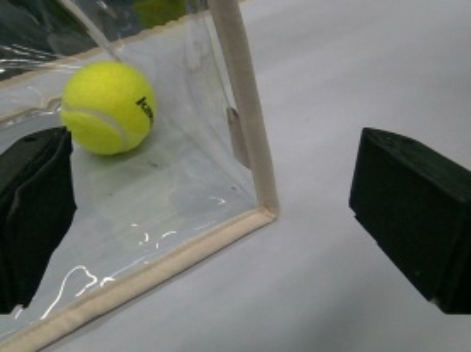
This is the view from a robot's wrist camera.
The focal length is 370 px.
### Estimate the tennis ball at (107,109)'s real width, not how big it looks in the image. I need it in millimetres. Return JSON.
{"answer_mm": 64}

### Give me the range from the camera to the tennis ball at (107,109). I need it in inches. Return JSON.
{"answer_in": 9.7}

